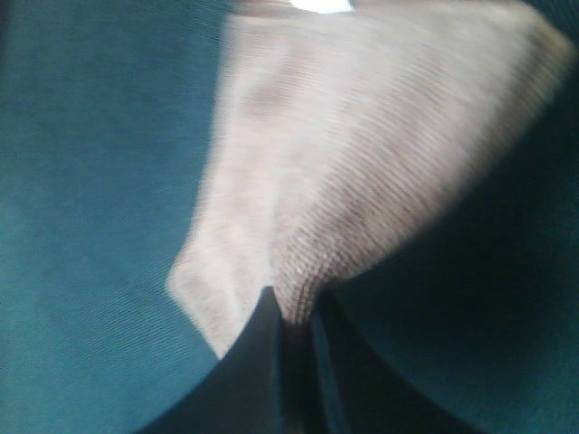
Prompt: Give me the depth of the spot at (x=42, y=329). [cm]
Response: Close to 35.8 cm.

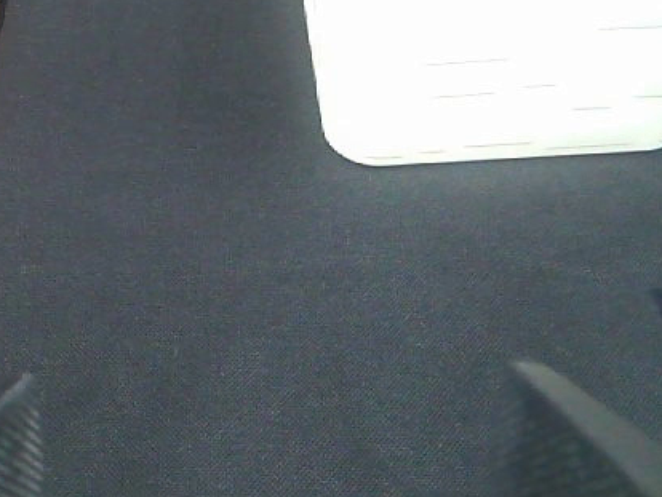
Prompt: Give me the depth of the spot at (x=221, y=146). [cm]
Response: Close to 46.3 cm.

